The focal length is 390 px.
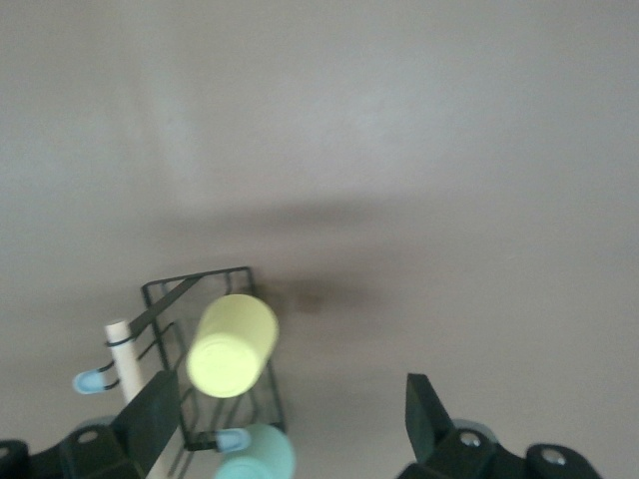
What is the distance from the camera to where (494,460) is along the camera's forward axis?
9.9 cm

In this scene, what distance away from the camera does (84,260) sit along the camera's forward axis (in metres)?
0.46

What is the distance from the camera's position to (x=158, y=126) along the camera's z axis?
1.403 ft

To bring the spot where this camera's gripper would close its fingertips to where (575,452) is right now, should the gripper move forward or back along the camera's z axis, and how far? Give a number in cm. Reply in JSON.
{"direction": "back", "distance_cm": 6.6}

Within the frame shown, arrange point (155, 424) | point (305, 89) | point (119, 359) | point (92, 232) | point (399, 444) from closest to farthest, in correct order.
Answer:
1. point (155, 424)
2. point (119, 359)
3. point (305, 89)
4. point (92, 232)
5. point (399, 444)

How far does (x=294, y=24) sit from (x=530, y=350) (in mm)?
460

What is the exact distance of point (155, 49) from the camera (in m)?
0.41

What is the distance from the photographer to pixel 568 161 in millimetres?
418

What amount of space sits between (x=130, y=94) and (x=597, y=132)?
50.9cm

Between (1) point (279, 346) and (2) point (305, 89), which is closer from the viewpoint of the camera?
(2) point (305, 89)

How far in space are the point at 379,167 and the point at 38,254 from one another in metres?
0.42

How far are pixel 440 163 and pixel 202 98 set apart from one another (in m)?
0.27

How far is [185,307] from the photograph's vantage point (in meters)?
0.47

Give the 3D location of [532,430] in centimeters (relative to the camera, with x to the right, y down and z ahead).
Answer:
(26.5, 23.9, 48.2)

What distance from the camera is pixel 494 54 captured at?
0.40 meters

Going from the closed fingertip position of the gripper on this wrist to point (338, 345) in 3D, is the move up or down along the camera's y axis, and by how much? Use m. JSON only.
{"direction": "down", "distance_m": 0.068}

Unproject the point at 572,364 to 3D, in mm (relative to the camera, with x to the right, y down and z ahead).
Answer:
(303, 150, 463)

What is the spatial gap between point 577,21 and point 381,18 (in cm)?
19.9

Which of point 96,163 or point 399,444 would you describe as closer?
point 96,163

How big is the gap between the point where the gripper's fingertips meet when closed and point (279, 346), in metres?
0.32

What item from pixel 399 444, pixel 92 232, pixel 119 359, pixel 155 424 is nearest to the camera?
pixel 155 424

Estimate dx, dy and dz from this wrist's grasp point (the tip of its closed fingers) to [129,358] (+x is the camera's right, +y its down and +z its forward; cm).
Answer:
(-13.2, 2.8, 12.1)

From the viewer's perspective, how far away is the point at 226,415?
496 mm

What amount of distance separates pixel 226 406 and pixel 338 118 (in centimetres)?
38.1

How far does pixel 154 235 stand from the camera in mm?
452

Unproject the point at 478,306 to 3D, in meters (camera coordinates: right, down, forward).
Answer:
(0.185, 0.078, 0.454)
